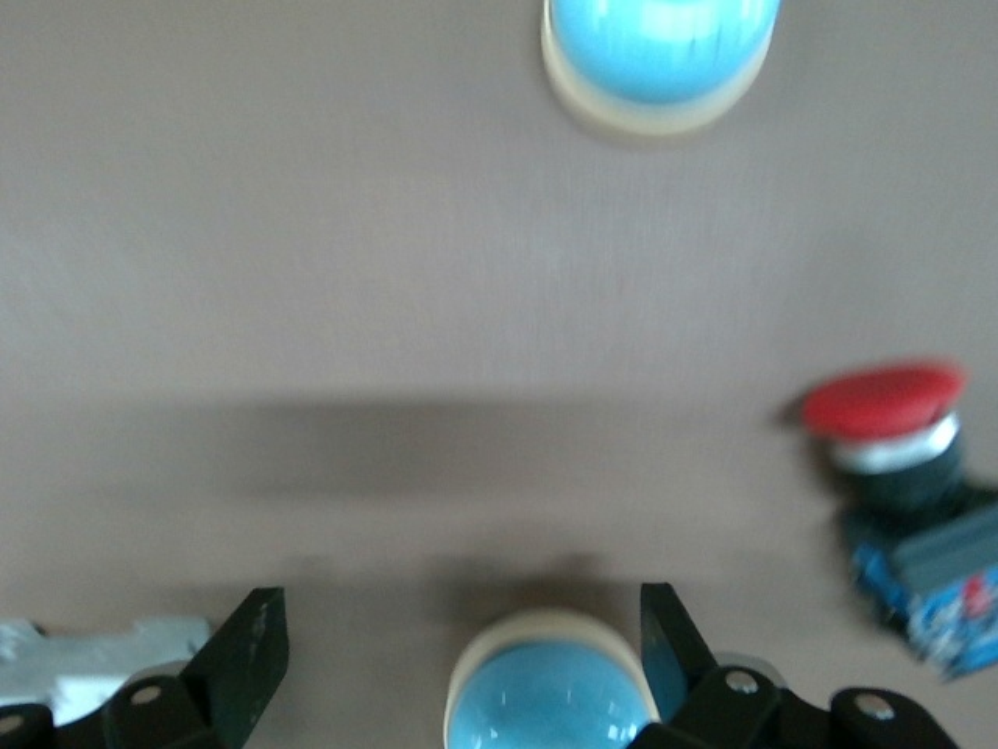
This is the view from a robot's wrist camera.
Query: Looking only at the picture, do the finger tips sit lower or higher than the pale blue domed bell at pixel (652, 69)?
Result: Lower
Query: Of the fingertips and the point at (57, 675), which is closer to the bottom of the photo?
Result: The point at (57, 675)
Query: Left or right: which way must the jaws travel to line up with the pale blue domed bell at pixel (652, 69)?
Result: Right
